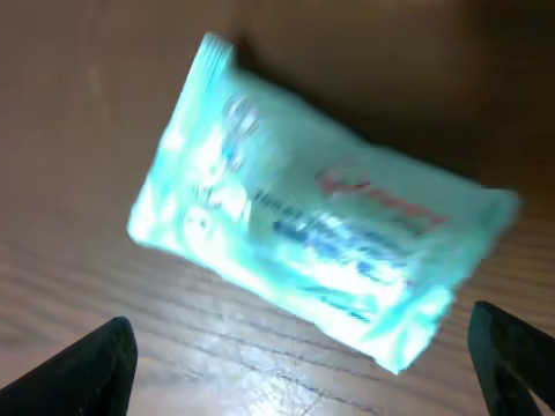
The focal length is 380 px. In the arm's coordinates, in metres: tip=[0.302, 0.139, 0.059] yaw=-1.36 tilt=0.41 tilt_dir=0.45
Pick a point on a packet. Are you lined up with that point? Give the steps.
Packet: at (333, 224)
Where the gripper would land: (305, 294)
Offset right in the image ≈ 0.010 m
Offset up in the image ≈ 0.028 m
Image right, in the arm's axes = (cos(yaw), sin(yaw)) = (cos(-1.36), sin(-1.36)) = (0.209, -0.978)
Image up, in the arm's axes = (-sin(yaw), cos(yaw)) = (0.978, 0.209)
Move = offset right * image right + offset up * image up = 0.010 * (0.209, -0.978) + 0.028 * (0.978, 0.209) = (0.029, -0.004) m
Target = tip + move = (0.302, 0.139) + (0.029, -0.004) = (0.331, 0.135) m
Length of the move = sqrt(0.029^2 + (-0.004)^2) = 0.029 m
Lined up (within 0.02 m)? 0.029 >= 0.02, so no
